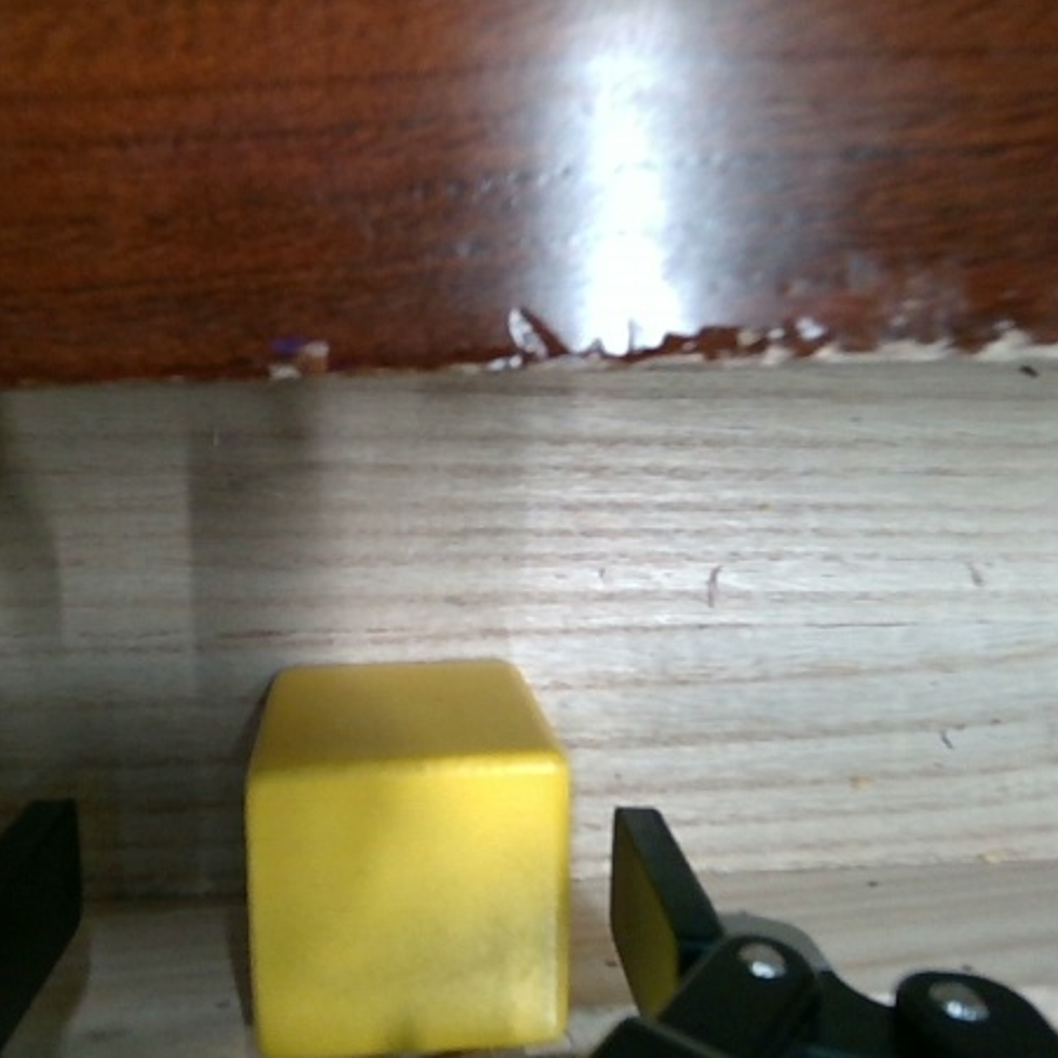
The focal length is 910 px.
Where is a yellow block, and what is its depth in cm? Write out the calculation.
Location: (404, 782)
Edges: (250, 864), (568, 854)
Span in the image = √((568 - 250)² + (864 - 854)²) = 318 px
Actual span ≈ 4.8 cm
Distance from the camera = focal length × actual span / span in the image = 910 × 4.8 / 318 = 13.7 cm
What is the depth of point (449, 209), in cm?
8.8
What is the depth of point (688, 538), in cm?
18.1
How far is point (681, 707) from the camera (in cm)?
18.6
